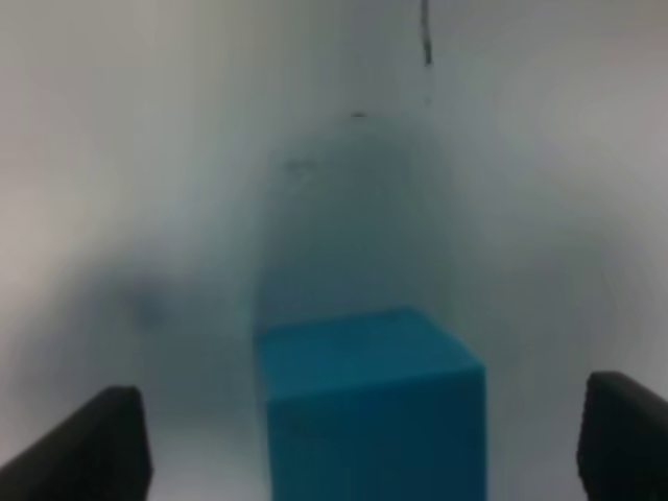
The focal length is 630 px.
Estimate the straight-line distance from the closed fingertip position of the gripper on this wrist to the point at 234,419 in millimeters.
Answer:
38

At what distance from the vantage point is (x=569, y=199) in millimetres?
153

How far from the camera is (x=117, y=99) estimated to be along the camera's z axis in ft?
0.433

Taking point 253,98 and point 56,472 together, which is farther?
point 253,98

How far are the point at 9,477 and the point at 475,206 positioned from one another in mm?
107

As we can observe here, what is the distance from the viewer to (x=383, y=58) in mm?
140

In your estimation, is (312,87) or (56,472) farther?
(312,87)

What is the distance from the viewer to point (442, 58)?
14.2cm

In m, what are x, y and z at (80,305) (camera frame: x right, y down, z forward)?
(-0.054, 0.012, 0.137)

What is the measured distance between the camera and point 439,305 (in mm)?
151

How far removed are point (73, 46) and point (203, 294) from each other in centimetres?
5.7

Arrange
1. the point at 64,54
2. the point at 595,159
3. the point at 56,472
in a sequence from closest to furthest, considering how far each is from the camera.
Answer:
the point at 56,472 < the point at 64,54 < the point at 595,159

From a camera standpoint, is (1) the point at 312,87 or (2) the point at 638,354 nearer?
(1) the point at 312,87

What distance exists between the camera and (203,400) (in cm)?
14.5

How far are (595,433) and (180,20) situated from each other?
110 mm

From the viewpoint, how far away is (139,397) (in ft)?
0.360

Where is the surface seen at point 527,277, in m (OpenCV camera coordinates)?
(0.046, 0.006, 0.154)

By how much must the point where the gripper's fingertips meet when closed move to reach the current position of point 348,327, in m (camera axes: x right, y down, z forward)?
(0.000, -0.013, 0.023)

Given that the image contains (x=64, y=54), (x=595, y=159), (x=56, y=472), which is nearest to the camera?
(x=56, y=472)

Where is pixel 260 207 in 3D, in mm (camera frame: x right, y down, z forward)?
(-17, -10, 140)

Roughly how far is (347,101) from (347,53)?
0.010 metres

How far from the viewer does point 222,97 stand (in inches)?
5.33

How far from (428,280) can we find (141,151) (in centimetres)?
7.0

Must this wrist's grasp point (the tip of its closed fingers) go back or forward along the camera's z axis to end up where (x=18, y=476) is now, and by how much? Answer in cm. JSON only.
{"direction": "back", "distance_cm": 3.4}

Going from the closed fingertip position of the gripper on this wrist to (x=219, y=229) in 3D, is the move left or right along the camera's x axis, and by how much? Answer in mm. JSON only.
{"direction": "left", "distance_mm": 28}

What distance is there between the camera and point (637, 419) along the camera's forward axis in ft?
0.316
